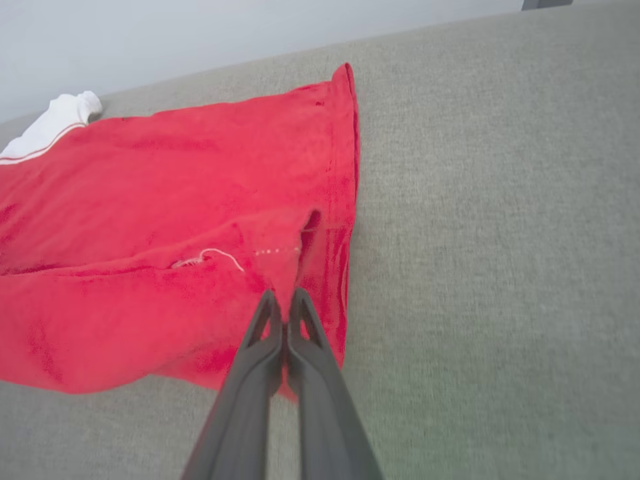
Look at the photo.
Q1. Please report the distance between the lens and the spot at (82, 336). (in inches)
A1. Roughly 6.8 inches.

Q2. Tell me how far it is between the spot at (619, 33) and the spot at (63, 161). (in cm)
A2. Roughly 50.2 centimetres.

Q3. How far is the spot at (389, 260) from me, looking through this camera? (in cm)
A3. Roughly 20.7 centimetres.

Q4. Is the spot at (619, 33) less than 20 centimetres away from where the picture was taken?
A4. No.

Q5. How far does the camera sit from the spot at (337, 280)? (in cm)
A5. Roughly 20.0 centimetres.

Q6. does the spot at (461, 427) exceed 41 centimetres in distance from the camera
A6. No.

